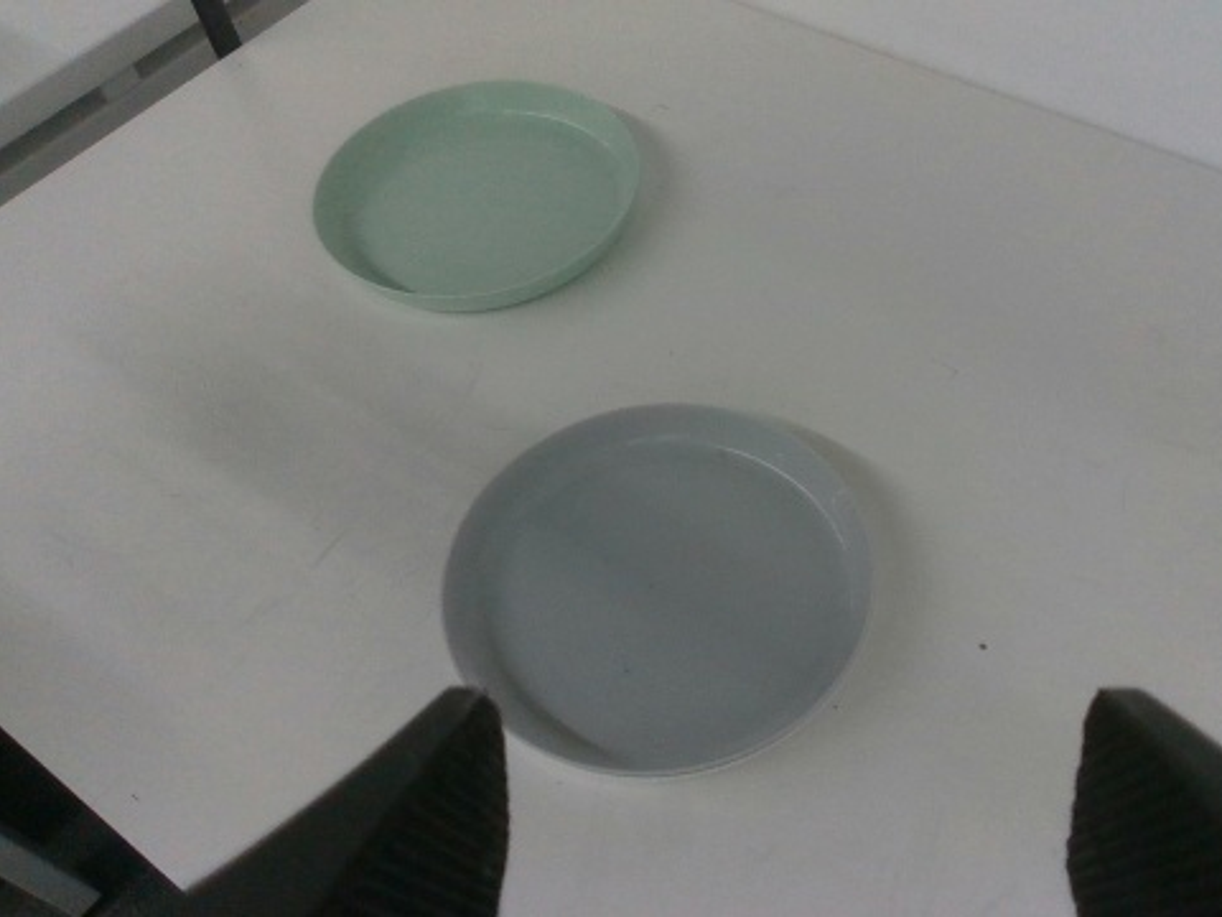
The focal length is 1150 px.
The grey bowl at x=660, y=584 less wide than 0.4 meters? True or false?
True.
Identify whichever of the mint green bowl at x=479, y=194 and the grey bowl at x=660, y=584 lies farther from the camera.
Of the two, the mint green bowl at x=479, y=194 and the grey bowl at x=660, y=584, the farther is the mint green bowl.
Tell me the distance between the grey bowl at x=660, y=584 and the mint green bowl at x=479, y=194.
The grey bowl at x=660, y=584 and the mint green bowl at x=479, y=194 sit about 289 millimeters from each other.
